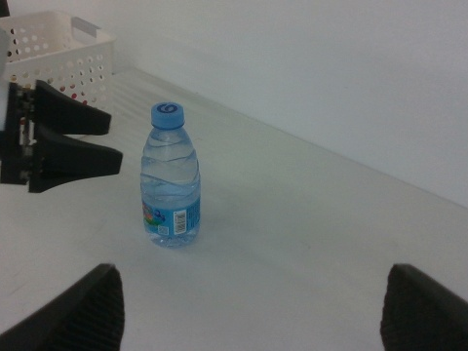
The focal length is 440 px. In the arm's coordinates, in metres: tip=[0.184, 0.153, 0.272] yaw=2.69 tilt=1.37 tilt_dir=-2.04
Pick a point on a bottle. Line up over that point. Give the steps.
Bottle: at (169, 175)
Going straight down, the gripper lands: below the image
Error right in the image ≈ -0.061 m
Error up in the image ≈ 0.291 m
Image right, in the arm's axes = (cos(yaw), sin(yaw)) = (cos(2.69), sin(2.69)) = (-0.900, 0.436)
Image up, in the arm's axes = (-sin(yaw), cos(yaw)) = (-0.436, -0.900)
Move = error right × image right + error up × image up = -0.061 × (-0.900, 0.436) + 0.291 × (-0.436, -0.900) = (-0.072, -0.288) m
Target = tip + move = (0.184, 0.153) + (-0.072, -0.288) = (0.112, -0.135) m
Length of the move = √((-0.072)² + (-0.288)²) = 0.297 m
Lined up before the move (within 0.02 m)? 0.297 ≥ 0.02, so no
